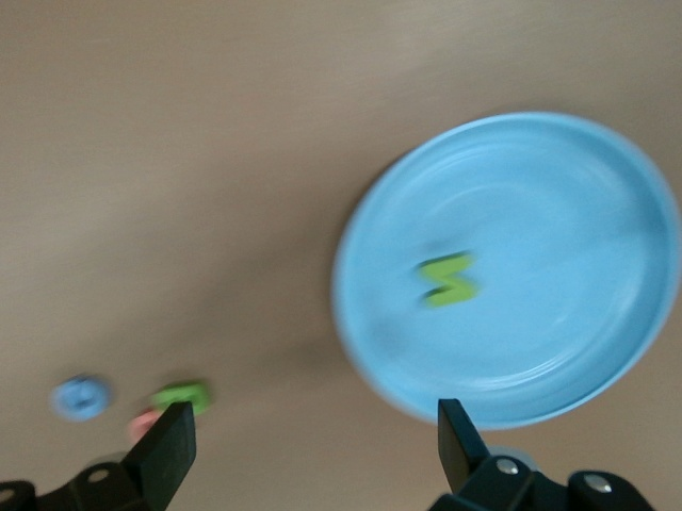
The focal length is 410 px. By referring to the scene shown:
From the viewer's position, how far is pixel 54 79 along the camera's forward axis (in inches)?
9.16

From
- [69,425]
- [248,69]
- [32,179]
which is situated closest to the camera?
[248,69]

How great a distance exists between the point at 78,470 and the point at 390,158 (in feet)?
1.099

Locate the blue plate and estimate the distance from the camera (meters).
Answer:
(554, 192), 0.244 meters

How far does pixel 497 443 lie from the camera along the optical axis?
0.306 m

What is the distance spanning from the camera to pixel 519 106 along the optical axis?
234 millimetres

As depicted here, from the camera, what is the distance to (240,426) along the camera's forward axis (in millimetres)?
304

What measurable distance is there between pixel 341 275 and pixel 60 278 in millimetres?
188

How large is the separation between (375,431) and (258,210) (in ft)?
0.598

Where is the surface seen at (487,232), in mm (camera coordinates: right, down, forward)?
(88, -15, 252)

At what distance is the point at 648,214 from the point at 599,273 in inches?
1.70

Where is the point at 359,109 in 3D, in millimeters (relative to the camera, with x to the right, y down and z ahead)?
(9, -85, 235)

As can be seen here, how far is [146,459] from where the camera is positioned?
4.47 inches

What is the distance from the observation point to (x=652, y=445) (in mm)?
304

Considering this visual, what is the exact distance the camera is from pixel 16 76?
0.233 metres

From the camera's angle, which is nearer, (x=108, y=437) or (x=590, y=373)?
(x=590, y=373)

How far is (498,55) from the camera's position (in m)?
0.226
